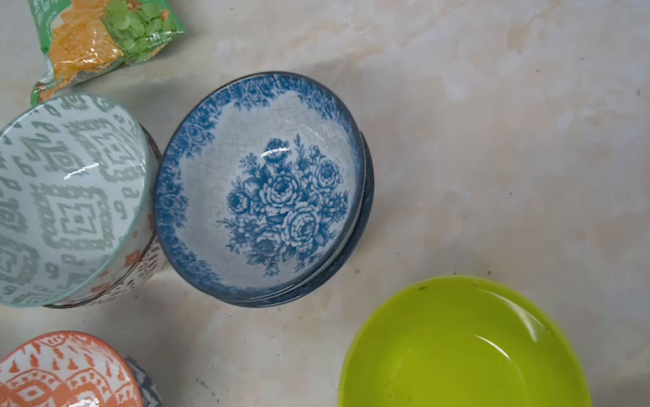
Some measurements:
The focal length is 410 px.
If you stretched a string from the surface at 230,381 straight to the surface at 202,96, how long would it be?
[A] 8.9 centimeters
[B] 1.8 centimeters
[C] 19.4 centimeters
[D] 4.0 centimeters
[C]
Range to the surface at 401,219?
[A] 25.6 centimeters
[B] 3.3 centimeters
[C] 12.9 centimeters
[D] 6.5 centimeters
[A]
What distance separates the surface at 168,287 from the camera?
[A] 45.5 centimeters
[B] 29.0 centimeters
[B]
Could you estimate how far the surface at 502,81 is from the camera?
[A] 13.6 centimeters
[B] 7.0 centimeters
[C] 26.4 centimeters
[C]
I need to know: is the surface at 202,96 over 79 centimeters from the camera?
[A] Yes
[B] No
[B]
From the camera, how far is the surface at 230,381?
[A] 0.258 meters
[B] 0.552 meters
[A]
